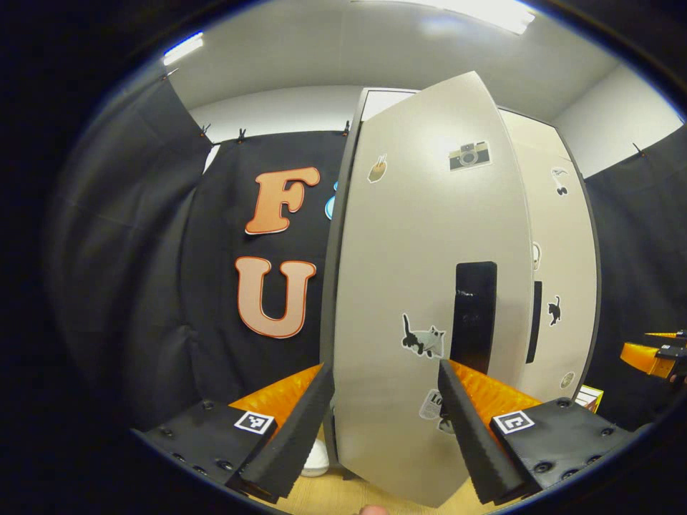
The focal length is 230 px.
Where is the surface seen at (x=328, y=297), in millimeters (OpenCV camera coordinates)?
(-25, 72, 356)

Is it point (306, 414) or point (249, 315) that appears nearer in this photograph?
point (306, 414)

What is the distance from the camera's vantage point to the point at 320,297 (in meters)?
0.840

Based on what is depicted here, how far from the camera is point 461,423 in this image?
7.0 cm

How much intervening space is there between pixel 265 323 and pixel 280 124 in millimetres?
1130

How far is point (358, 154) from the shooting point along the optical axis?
0.393 metres

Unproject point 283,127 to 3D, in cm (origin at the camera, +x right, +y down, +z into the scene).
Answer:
(-36.1, -78.1, 102.6)

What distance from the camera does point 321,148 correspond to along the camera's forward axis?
0.972 m

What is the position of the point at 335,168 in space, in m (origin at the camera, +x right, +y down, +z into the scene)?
(-0.049, -0.444, 0.946)

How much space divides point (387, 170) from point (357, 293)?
0.215 metres

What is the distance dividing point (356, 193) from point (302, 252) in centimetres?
54.9

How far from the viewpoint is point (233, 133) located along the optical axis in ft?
3.343

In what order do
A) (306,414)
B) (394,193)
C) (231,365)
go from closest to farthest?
1. (306,414)
2. (394,193)
3. (231,365)

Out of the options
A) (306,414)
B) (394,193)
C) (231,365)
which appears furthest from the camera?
(231,365)

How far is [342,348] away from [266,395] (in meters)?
0.241

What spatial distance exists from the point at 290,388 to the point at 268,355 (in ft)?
2.737

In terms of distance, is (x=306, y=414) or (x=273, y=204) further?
(x=273, y=204)

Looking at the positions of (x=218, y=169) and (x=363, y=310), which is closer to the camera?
(x=363, y=310)

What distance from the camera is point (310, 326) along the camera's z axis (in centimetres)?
82.6

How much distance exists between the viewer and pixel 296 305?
83.6 cm

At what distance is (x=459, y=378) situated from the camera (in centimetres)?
10.6

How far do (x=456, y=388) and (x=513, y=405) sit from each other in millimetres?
36

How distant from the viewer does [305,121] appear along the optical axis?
3.407 feet
